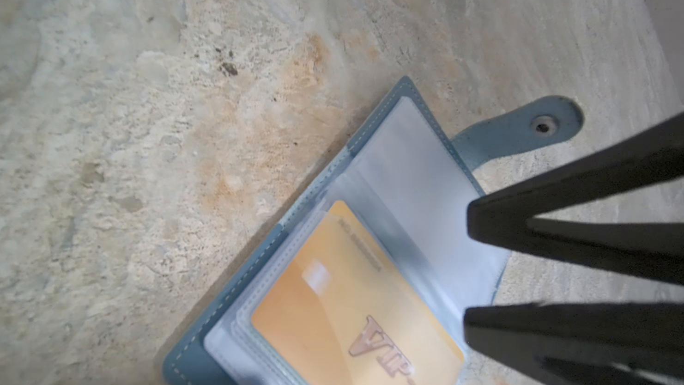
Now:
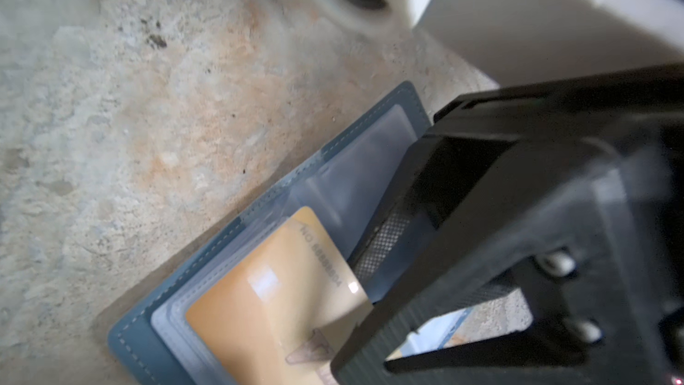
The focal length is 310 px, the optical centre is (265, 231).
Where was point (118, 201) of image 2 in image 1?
[183, 221]
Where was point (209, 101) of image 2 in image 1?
[274, 129]
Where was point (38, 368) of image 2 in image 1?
out of view
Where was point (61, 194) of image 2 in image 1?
[131, 211]
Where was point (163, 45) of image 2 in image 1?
[234, 73]
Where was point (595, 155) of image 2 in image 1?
moved
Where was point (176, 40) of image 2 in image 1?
[246, 69]
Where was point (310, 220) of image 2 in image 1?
moved
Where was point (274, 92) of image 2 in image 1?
[334, 122]
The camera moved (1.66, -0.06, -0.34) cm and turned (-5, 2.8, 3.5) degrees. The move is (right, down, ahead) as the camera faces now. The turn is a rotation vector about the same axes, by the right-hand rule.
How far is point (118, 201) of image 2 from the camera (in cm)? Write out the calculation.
In image 1: (183, 221)
Lens distortion: small
Corrected for the turn = (183, 221) rotated by (5, -2.8, -3.5) degrees = (165, 199)
Shift in x = 165 − 118 = 47 px
Pixels from centre = 165 − 265 = -100 px
Depth = (focal length × move right − pixels from centre × move ahead) ÷ shift = (310 × 1.66 − (-100) × (-0.34)) ÷ 47 = (514.6 − 34) ÷ 47 = 480.6 ÷ 47 = 10.2 cm
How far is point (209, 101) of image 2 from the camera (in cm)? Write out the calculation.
In image 1: (274, 129)
Lens distortion: small, but non-square pixels can throw off triangulation
Estimated depth ≈ 12.0 cm
